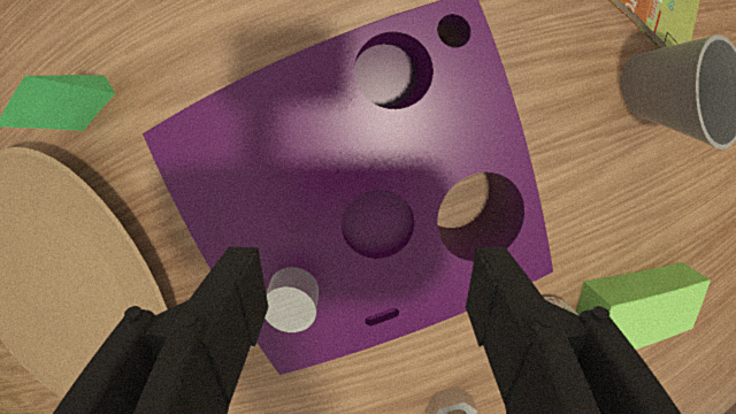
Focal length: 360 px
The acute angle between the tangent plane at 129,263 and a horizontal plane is 24 deg.
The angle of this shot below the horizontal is 72 deg.
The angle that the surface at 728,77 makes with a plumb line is 8 deg.
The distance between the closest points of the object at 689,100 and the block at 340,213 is 4.5 inches.
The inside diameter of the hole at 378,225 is 1.5 inches.
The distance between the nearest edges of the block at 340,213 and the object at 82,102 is 2.4 inches.
